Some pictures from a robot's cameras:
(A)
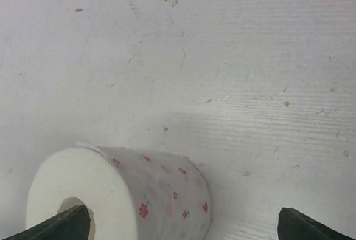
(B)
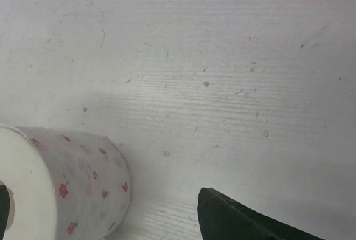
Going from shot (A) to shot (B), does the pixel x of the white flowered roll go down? yes
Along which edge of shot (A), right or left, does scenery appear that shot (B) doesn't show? left
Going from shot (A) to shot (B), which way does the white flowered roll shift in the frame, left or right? left
